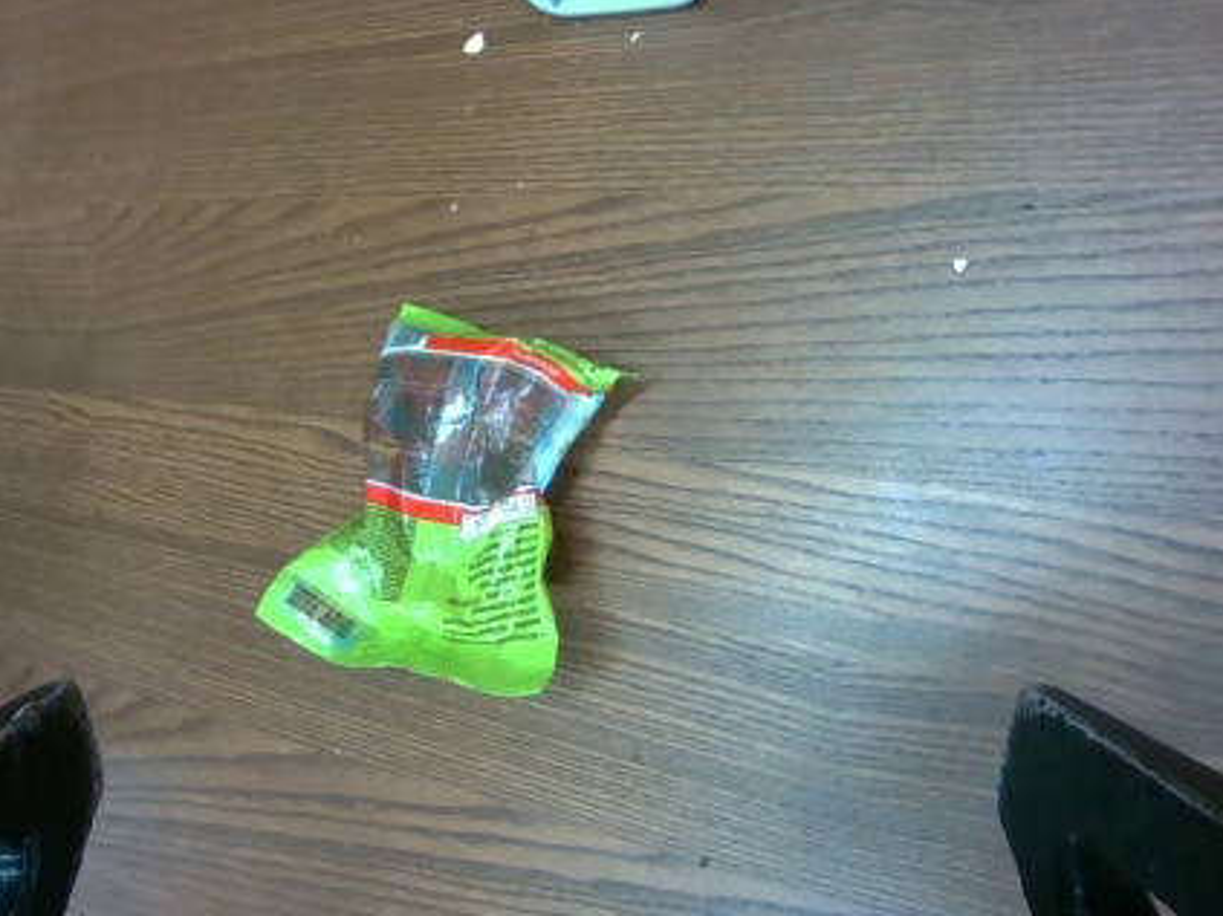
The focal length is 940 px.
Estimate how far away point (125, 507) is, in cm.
54.7
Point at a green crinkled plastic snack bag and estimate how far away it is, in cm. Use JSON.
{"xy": [414, 593], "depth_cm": 40.3}
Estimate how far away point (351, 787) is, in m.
0.45
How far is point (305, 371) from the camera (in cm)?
50.6
